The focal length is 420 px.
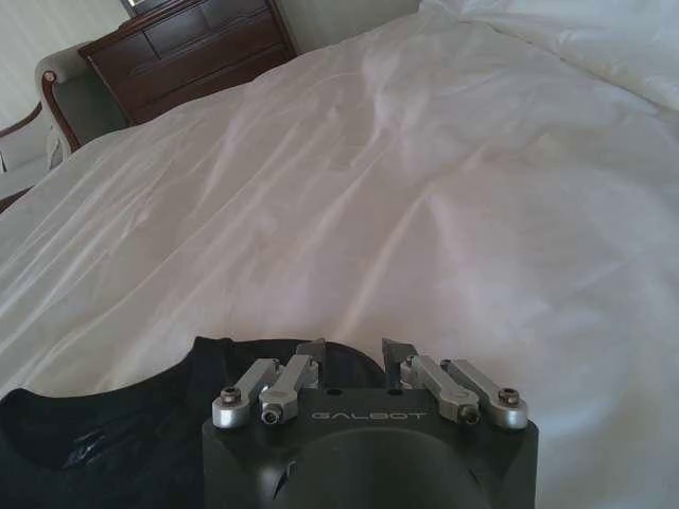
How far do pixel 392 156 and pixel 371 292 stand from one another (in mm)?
193

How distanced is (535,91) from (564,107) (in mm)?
53

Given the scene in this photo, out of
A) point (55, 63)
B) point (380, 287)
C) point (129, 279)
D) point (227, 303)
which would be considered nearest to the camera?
point (380, 287)

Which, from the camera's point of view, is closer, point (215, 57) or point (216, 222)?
point (216, 222)

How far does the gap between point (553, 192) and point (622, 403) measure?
170mm

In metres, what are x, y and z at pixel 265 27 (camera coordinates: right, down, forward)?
(-0.391, -1.312, 2.336)

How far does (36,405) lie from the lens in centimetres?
33.3

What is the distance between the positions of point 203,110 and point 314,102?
0.404m

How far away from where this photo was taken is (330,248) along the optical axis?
1.197ft

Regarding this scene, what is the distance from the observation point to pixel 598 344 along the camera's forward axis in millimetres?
218

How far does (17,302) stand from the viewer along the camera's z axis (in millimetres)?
530

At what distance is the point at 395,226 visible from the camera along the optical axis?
0.356 meters

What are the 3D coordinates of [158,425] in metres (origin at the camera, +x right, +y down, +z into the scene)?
(-0.119, 0.114, 0.280)

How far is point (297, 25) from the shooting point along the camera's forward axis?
2.750m

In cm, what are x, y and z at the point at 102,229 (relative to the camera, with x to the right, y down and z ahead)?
(-34.2, -4.2, 60.8)

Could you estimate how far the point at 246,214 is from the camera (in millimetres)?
481

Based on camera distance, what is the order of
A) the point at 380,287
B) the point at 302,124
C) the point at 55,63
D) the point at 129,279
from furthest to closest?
the point at 55,63 → the point at 302,124 → the point at 129,279 → the point at 380,287

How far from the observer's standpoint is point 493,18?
27.77 inches

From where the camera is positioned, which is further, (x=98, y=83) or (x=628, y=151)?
(x=98, y=83)

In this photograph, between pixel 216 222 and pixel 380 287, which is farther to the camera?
pixel 216 222

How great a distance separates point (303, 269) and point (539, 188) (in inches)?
7.84

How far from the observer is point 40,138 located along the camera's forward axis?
2.937 meters

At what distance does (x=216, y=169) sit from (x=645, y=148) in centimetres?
53.2
